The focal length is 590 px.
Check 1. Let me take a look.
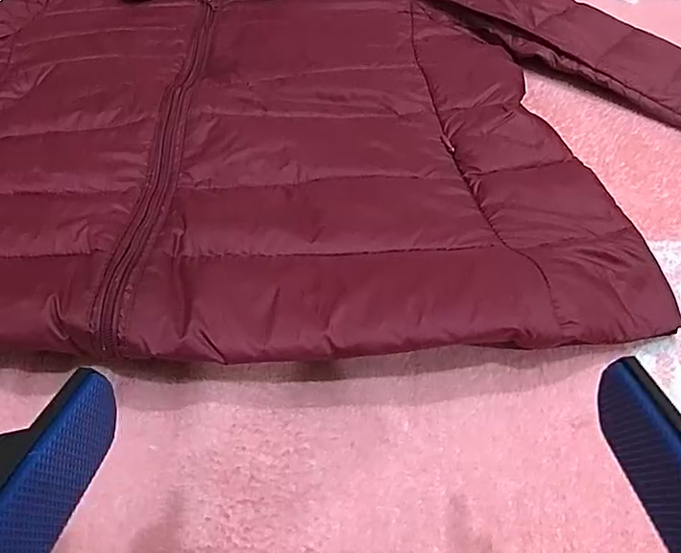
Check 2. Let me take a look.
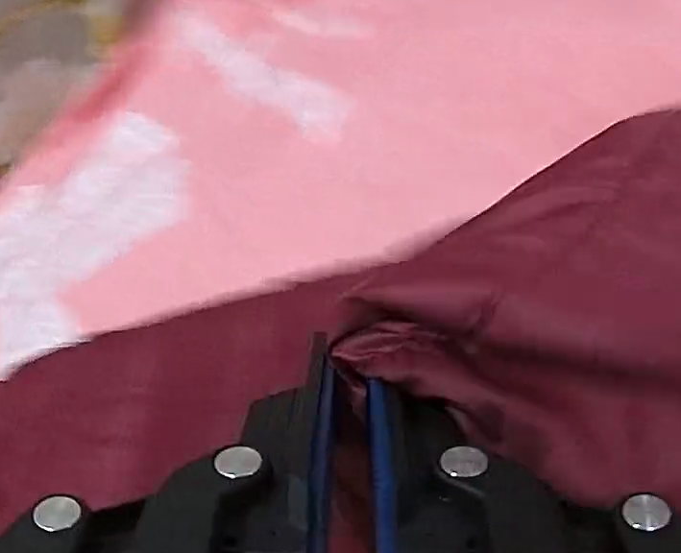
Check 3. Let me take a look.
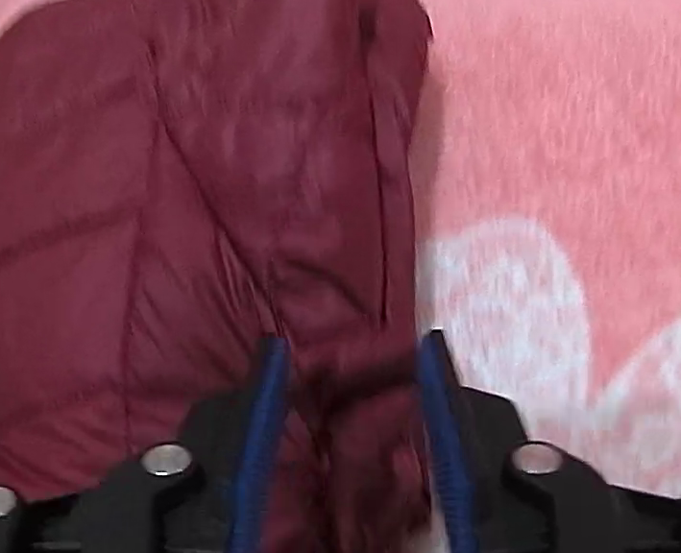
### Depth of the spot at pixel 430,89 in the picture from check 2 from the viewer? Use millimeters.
246

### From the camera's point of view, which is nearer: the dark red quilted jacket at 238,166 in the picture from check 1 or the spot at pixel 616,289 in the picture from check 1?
spot at pixel 616,289 in the picture from check 1

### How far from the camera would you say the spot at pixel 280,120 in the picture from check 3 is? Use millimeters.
175

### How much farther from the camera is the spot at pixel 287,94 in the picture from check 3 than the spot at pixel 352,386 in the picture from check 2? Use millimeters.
68

